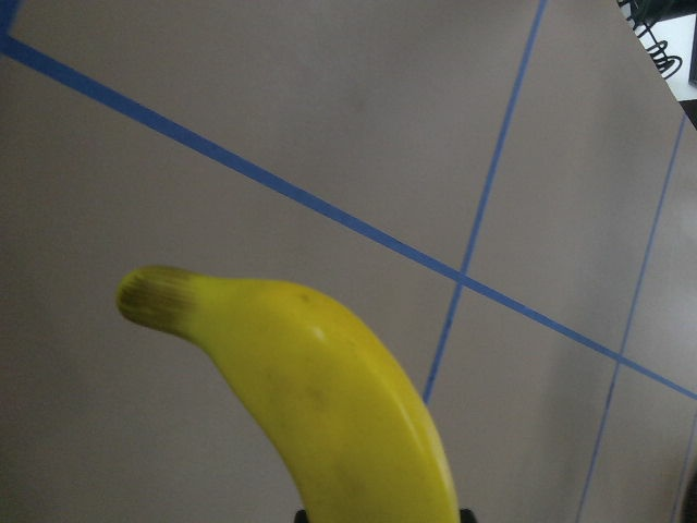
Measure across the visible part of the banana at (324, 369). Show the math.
Physical span ≈ 4.0 cm
Edge pixels: (261, 427), (369, 329)
Apparent span = √((369 − 261)² + (427 − 329)²) = 146 px
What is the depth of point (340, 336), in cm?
13.7
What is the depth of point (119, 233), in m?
0.305
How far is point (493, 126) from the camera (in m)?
0.505
